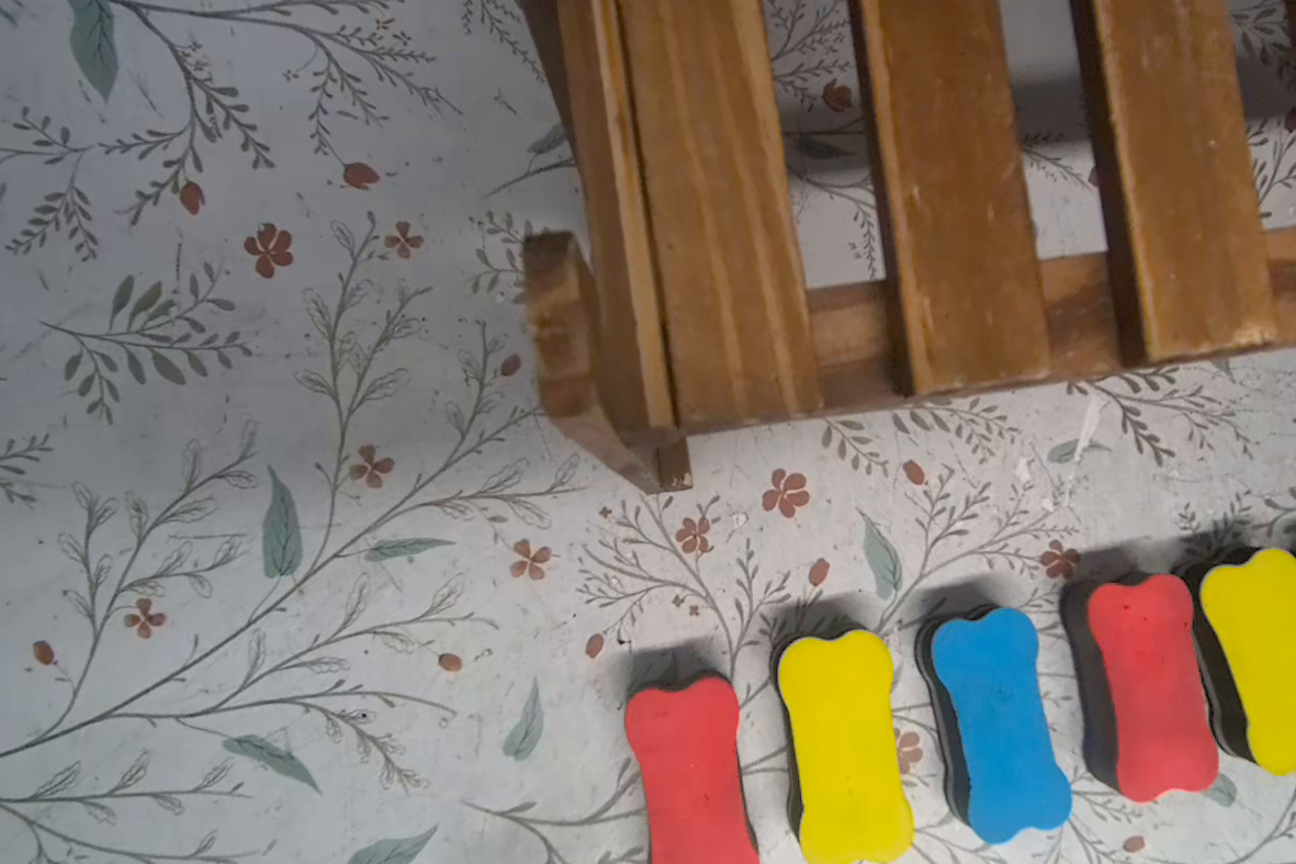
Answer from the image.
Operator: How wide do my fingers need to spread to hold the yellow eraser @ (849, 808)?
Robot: 3.3 cm.
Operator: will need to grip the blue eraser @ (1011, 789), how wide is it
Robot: 3.4 cm.
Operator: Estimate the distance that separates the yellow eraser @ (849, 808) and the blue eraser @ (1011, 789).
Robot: 5.4 cm.
